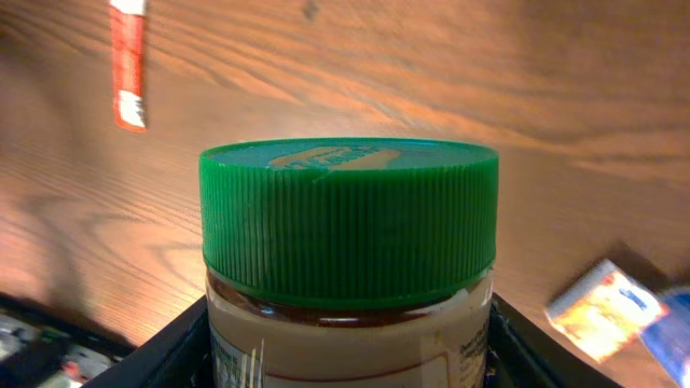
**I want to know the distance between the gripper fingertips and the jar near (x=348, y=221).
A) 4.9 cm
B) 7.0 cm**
A)

